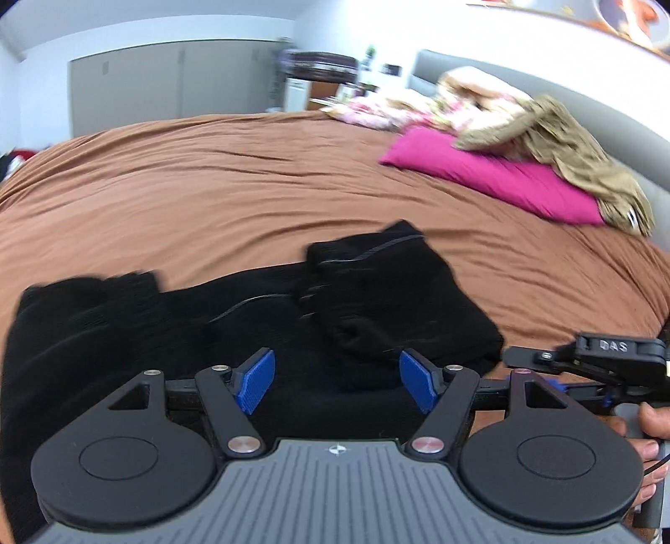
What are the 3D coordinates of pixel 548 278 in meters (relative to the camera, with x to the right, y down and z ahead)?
(0.346, 0.002, 0.422)

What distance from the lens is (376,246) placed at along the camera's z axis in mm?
308

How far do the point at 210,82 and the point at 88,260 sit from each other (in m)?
2.942

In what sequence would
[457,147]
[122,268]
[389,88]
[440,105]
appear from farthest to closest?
[389,88] > [440,105] > [457,147] > [122,268]

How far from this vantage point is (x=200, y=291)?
291 mm

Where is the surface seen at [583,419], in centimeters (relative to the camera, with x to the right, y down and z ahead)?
(6.4, 3.7, 5.5)

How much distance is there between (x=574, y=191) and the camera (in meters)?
0.626

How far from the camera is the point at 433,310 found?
290 mm

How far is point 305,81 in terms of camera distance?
1.860 metres

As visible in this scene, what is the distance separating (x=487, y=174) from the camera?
70.1 cm

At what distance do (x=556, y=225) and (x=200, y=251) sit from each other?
31.13 inches

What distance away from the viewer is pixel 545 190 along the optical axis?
2.167 feet

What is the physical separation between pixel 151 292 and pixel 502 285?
16.42 inches

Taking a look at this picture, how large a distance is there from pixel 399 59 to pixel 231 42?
5.887 feet

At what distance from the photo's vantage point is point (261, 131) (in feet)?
2.905

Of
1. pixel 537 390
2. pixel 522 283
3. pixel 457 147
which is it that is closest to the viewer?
pixel 537 390

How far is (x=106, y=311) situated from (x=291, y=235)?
268 mm

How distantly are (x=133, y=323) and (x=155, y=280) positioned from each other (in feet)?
0.145

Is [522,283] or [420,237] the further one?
[522,283]

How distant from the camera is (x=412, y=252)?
1.014 feet

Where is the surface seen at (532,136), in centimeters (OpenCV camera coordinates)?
(57.1, -41.0, 70.8)

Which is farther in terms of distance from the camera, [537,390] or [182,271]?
[182,271]

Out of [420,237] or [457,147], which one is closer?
[420,237]
